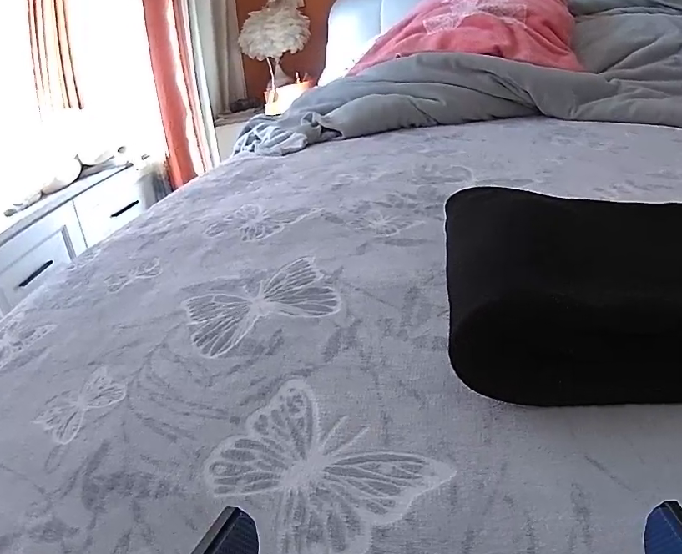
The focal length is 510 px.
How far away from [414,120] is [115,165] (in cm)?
118.6

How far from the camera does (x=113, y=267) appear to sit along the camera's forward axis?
538 millimetres

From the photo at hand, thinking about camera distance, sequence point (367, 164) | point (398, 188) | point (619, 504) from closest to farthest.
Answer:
1. point (619, 504)
2. point (398, 188)
3. point (367, 164)

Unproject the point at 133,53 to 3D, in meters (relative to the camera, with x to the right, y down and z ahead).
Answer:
(-0.849, -0.895, 1.796)

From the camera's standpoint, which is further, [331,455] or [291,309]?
[291,309]

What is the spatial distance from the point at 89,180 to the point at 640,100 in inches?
64.65

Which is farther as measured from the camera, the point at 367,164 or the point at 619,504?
the point at 367,164

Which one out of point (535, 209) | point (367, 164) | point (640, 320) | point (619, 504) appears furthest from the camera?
point (367, 164)

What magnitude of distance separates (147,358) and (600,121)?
3.325 ft

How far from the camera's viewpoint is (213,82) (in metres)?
2.105

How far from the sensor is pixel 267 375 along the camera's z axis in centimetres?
30.0

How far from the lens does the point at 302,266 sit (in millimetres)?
441

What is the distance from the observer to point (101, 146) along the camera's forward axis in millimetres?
1685

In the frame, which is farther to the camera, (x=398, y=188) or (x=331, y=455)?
(x=398, y=188)

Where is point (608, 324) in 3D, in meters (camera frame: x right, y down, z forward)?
(0.121, 0.019, 0.212)

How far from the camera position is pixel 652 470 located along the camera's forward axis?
18.3cm

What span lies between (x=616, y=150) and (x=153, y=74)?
5.220 ft

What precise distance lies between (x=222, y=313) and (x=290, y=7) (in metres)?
2.015

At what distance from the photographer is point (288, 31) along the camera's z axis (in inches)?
77.57

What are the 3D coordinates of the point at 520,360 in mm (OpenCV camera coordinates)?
(82, 37, 225)

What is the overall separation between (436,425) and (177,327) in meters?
0.223

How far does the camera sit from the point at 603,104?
989mm

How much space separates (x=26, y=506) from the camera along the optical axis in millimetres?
230
